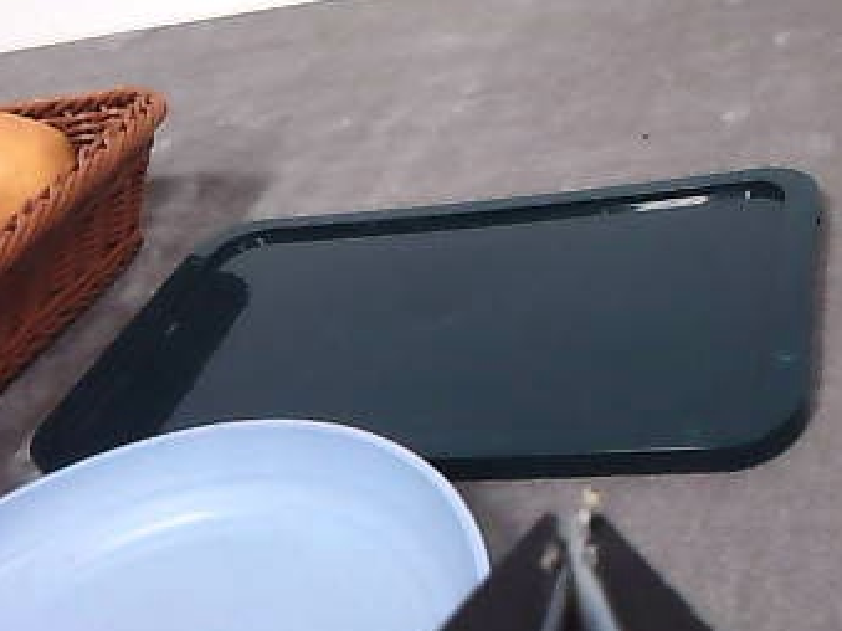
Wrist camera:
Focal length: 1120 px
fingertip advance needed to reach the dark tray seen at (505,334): 249mm
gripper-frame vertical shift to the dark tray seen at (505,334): down by 72mm
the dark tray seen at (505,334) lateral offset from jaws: left by 22mm
